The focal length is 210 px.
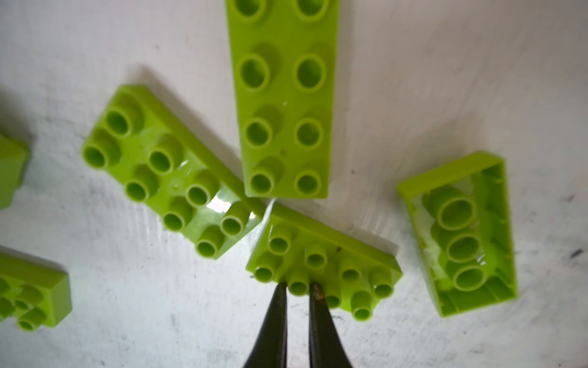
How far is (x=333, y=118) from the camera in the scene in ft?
0.260

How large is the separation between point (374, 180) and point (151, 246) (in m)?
0.111

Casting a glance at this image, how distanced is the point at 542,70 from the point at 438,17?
4.4 centimetres

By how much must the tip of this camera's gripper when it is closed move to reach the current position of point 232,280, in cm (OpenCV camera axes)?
(-3.6, -0.1, 1.5)

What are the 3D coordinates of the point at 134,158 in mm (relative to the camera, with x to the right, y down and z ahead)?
(-61, -8, 76)

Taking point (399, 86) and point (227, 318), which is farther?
point (227, 318)

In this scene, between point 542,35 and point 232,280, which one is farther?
point 232,280

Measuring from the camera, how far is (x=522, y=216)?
0.094 metres

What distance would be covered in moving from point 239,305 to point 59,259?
0.094 m

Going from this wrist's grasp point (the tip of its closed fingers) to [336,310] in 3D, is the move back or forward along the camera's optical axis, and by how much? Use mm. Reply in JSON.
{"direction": "forward", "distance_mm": 23}

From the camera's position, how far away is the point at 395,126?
0.080 m

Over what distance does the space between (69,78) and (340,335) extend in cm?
17.2

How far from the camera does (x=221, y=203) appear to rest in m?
0.084

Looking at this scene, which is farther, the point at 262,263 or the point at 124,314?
the point at 124,314

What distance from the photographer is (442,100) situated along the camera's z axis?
0.077m

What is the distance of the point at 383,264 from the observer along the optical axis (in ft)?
0.287

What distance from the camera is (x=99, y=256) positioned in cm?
10.5

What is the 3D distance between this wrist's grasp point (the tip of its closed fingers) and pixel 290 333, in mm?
48

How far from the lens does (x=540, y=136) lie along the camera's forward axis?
0.267ft

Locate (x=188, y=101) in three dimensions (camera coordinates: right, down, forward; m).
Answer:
(-0.041, -0.027, 0.077)

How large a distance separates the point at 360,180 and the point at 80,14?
113 millimetres

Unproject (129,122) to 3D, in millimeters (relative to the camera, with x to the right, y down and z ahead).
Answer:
(-56, -18, 68)

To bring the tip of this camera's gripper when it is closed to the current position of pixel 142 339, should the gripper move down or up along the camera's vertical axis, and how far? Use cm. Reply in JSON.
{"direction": "down", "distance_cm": 4.2}

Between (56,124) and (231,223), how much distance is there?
7.8 centimetres

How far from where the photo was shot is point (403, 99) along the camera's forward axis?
0.077 metres
